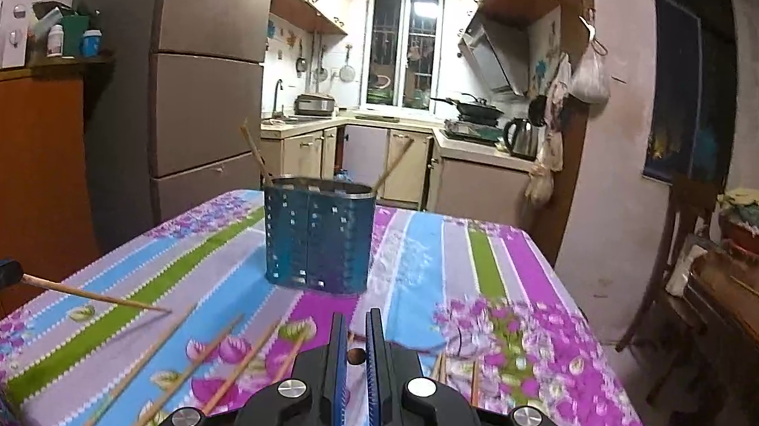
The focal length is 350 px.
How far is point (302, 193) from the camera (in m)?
0.43
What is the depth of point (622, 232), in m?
1.25
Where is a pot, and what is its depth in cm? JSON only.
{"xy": [478, 110], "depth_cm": 206.5}
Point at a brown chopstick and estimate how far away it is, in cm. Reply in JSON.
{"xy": [197, 362], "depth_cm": 31.5}
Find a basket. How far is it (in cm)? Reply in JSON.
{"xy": [319, 225], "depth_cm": 43.7}
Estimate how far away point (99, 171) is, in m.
0.91
